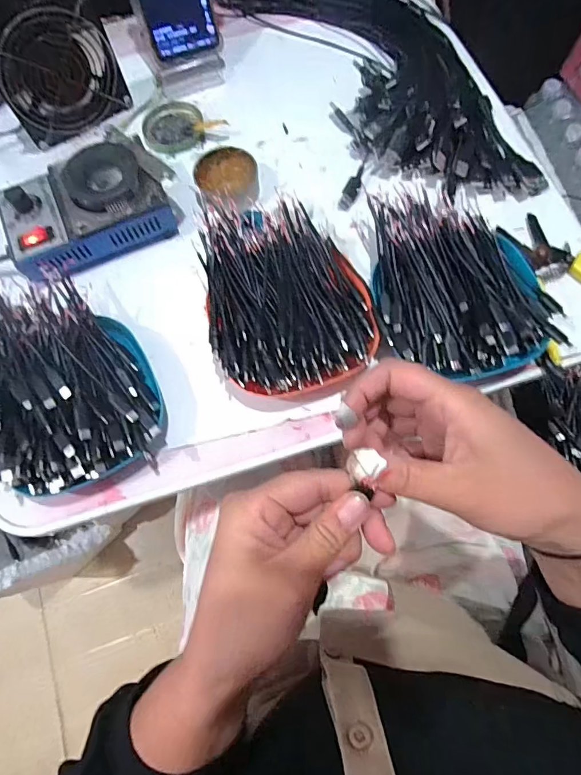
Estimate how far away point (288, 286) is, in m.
0.348
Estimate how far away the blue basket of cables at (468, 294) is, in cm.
37.9
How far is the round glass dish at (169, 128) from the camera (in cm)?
48.6
